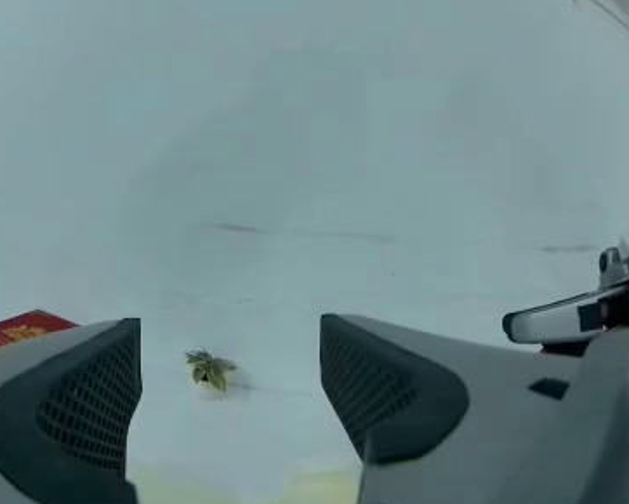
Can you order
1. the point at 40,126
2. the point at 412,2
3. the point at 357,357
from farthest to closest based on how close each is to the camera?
1. the point at 412,2
2. the point at 40,126
3. the point at 357,357

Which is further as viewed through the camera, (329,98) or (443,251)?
(443,251)

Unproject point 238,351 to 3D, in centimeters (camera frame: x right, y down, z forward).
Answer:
(-13.2, 19.3, 48.1)

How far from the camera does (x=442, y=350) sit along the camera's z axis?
2.84 inches

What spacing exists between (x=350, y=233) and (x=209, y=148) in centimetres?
30.6

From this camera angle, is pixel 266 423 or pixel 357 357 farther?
pixel 266 423

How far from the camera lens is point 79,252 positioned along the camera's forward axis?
0.40 m

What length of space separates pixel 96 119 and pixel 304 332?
0.62 metres

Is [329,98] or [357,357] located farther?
[329,98]

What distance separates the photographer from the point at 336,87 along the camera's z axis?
46.3cm

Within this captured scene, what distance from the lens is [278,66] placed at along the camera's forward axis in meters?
0.44

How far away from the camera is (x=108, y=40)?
0.35 m

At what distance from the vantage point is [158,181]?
42.0 centimetres

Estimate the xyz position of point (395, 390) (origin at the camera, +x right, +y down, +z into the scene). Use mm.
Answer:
(22, 36, 69)

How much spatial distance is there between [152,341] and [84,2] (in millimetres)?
912

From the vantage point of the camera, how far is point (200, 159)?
1.413 ft

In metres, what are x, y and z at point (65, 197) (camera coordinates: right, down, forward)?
(-0.519, -0.092, 0.382)

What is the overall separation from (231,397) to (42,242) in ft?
1.73

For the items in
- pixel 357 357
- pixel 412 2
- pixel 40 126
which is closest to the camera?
pixel 357 357

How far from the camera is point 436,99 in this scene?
0.50 metres

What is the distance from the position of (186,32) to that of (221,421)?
0.83m

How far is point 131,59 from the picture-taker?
374 mm

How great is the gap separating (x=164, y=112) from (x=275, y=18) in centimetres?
32.5
